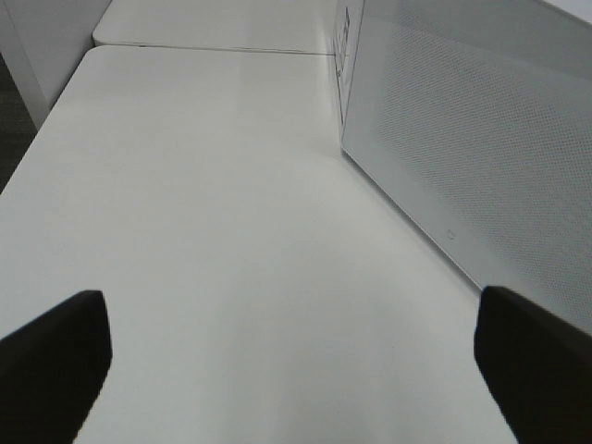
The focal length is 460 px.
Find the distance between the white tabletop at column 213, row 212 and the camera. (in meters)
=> about 0.437 meters
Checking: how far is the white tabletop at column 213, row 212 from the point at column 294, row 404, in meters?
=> about 0.193 meters
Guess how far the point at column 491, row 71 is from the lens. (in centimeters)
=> about 29.9 centimeters
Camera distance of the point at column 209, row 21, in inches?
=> about 27.2 inches
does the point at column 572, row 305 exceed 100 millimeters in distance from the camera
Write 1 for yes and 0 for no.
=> 1
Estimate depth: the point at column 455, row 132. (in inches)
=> about 13.6 inches
